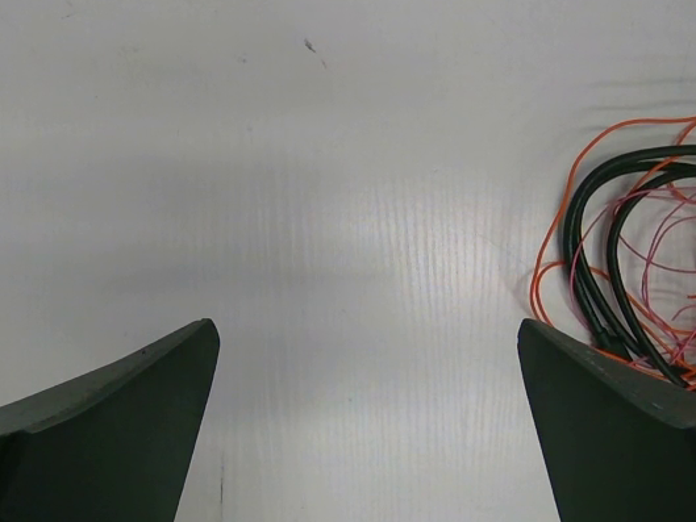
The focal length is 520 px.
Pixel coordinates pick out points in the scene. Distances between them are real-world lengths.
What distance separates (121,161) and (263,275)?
3.43 inches

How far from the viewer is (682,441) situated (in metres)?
0.069

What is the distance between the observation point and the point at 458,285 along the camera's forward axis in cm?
26.6

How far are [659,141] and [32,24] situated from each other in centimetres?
31.9

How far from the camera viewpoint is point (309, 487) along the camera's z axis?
26.7 centimetres

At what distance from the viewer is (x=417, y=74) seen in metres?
0.260

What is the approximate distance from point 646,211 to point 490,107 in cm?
10.3

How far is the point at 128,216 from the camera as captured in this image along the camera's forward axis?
10.04 inches

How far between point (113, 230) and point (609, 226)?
9.96 inches

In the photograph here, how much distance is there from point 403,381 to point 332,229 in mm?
87

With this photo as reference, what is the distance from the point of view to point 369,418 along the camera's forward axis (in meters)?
0.267

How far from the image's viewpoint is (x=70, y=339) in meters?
0.256

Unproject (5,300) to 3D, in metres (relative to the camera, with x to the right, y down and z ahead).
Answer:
(-0.165, 0.019, 0.253)

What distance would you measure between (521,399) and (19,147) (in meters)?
0.281

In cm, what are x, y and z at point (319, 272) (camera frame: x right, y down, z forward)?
(-1.4, 0.6, 26.2)

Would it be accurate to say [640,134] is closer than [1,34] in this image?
No

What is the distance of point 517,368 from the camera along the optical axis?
27.0 centimetres

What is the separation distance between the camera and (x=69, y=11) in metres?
0.249

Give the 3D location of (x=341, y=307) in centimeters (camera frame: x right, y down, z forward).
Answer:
(-0.3, 2.3, 26.3)
